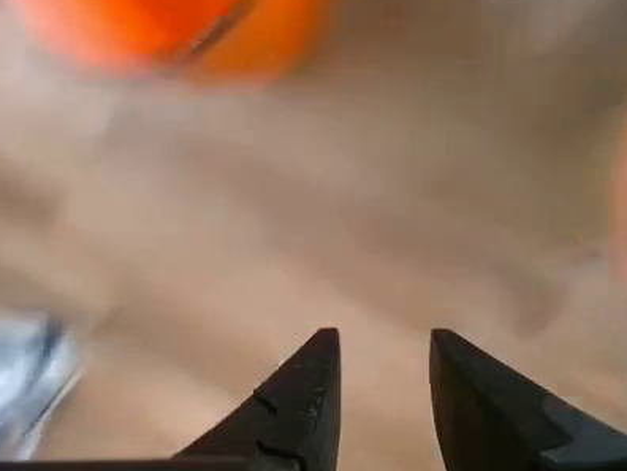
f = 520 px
In the left-right direction, the orange mug at (124, 32) is displaced from the claw by twelve centimetres left.
The gripper's remaining advance to be level with the orange mug at (124, 32) is eighteen centimetres.
In the wrist view, the vertical jog that puts the tool tip in line with the orange mug at (124, 32) is seven centimetres up.
